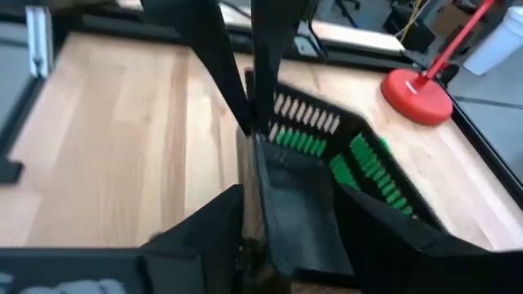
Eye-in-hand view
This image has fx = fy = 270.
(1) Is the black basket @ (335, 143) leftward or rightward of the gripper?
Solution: right
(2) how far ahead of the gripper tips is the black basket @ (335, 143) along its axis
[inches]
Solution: 4.5
